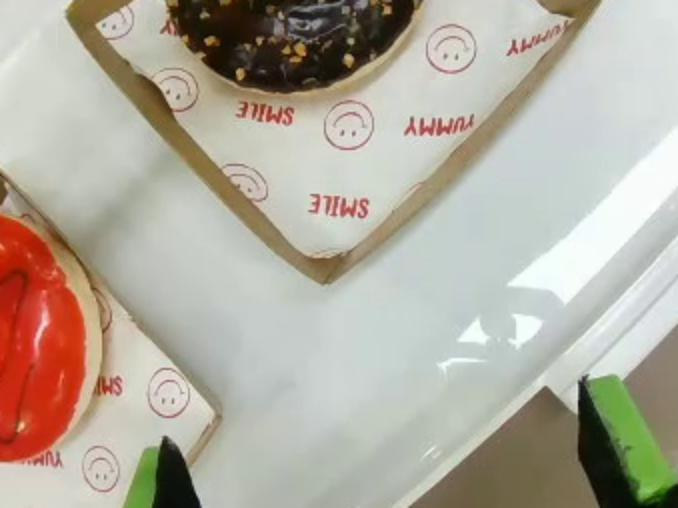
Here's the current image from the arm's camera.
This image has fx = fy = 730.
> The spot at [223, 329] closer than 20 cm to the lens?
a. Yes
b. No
b
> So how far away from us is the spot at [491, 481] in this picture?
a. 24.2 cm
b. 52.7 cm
a
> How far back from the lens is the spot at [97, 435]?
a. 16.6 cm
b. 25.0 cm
b
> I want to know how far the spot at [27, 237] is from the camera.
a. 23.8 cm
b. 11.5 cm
a
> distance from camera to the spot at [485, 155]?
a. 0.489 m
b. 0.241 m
b
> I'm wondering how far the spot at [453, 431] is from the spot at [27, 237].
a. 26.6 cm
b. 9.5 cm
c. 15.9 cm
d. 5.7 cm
c
